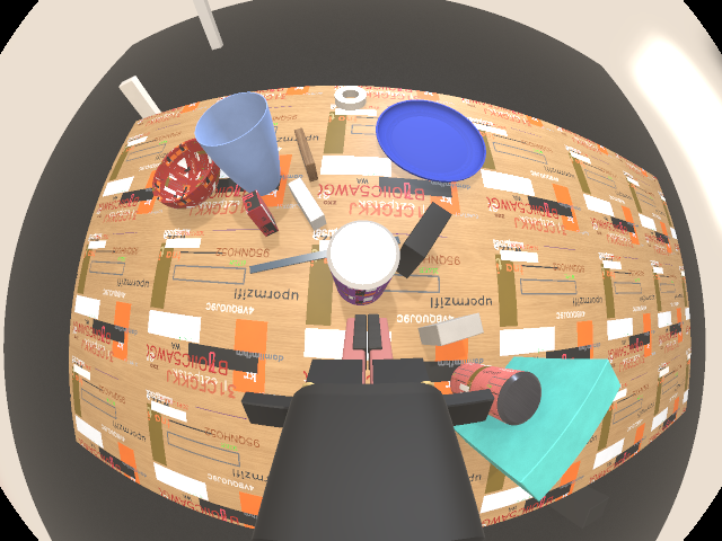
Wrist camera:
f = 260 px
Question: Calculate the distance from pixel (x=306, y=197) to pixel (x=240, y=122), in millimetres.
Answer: 151

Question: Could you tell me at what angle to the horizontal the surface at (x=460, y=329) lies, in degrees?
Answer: 0

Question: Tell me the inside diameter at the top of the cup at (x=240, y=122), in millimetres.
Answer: 93

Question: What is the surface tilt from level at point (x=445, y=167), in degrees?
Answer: 2

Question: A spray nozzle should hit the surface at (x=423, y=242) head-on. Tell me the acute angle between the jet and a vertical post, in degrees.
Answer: 0

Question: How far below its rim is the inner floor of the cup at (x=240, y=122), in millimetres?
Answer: 143

